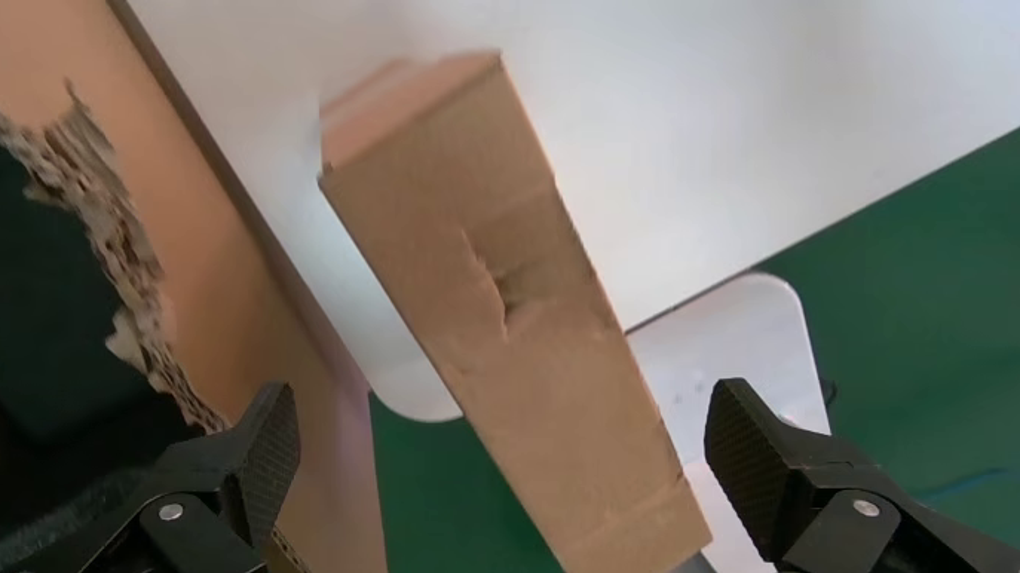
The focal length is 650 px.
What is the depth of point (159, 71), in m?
0.348
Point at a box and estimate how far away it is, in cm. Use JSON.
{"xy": [438, 181], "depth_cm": 15.9}
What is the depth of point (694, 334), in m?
0.936
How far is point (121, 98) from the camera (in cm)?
28.0
